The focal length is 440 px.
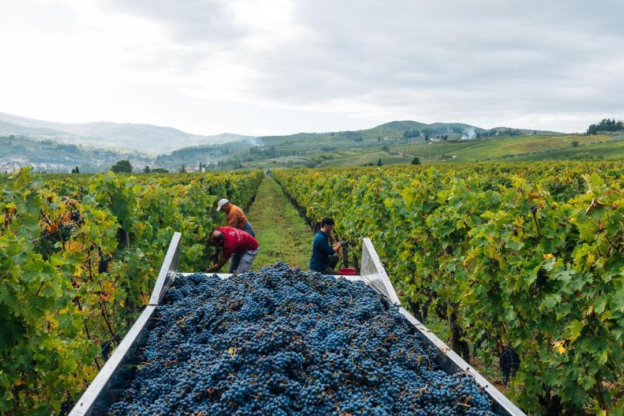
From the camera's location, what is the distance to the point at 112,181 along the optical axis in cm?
609

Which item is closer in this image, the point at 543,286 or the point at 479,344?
the point at 543,286

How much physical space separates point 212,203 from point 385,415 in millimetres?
10064

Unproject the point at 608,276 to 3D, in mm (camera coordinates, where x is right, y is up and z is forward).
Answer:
(2130, -492, 3056)

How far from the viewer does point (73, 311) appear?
387 centimetres

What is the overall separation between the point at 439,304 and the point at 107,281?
470 centimetres

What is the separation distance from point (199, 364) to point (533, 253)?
3242mm

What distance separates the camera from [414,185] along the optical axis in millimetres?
7617

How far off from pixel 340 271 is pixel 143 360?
12.0 feet

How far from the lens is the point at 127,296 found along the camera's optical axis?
5918mm

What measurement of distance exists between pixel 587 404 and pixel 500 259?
1.48 m

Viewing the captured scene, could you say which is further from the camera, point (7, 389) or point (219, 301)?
point (219, 301)

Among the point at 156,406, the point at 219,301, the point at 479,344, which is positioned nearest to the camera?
the point at 156,406

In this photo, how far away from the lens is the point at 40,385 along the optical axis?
321 centimetres

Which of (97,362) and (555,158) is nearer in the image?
(97,362)

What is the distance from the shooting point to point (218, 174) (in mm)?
23388

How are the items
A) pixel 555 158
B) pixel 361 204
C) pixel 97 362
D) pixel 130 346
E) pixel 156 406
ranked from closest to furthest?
pixel 156 406
pixel 130 346
pixel 97 362
pixel 361 204
pixel 555 158

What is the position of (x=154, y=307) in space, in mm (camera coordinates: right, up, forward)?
(-1262, -797, 3593)

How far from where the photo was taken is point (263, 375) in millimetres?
2465

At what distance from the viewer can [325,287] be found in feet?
13.2

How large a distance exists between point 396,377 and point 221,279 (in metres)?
2.15

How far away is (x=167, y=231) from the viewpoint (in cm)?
718

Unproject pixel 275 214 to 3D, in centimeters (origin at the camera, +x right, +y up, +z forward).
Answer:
(-201, -34, 2476)
